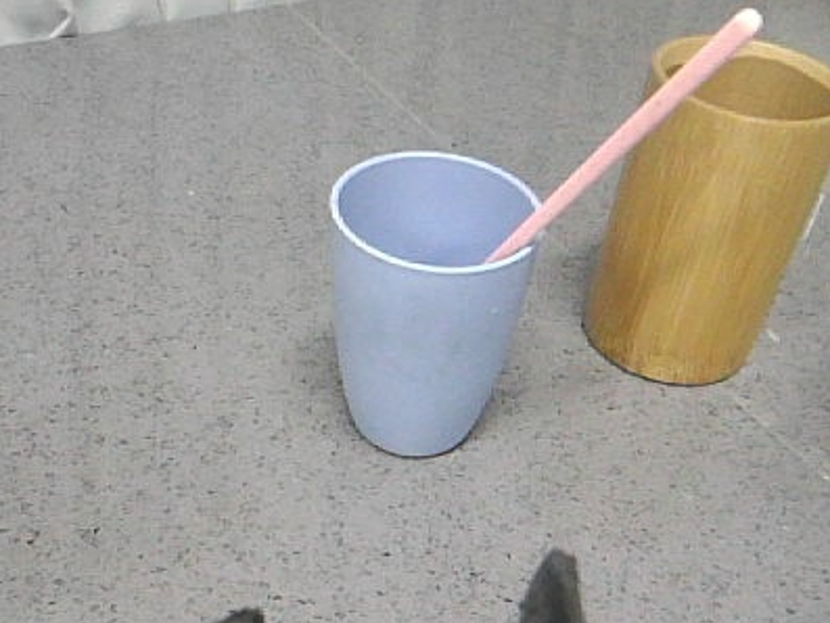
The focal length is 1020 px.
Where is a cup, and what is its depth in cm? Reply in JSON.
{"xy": [425, 312], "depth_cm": 35.8}
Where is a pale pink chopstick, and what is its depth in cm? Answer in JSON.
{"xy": [546, 212], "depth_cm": 34.5}
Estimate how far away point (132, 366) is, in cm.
45.4
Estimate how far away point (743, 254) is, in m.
0.43
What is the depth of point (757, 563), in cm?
40.7
